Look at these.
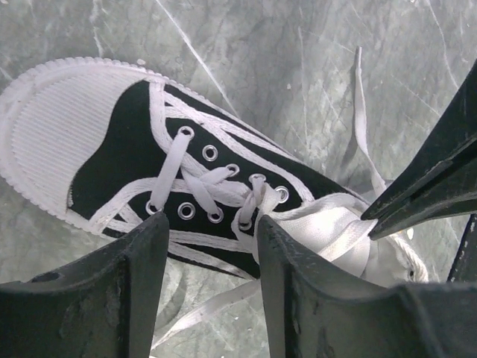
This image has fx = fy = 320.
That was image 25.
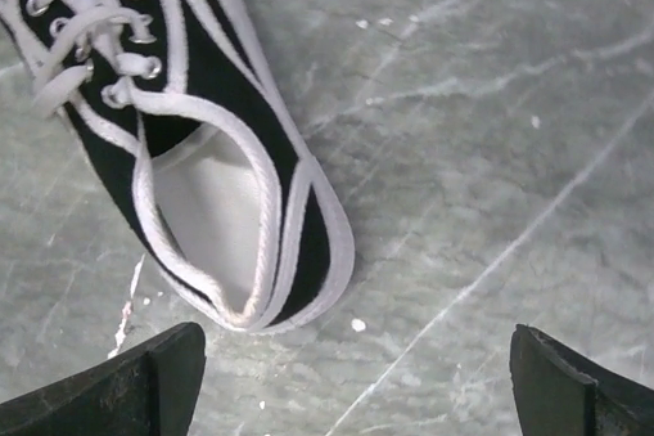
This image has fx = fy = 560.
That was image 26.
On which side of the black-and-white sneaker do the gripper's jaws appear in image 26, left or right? Right
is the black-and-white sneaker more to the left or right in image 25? Left
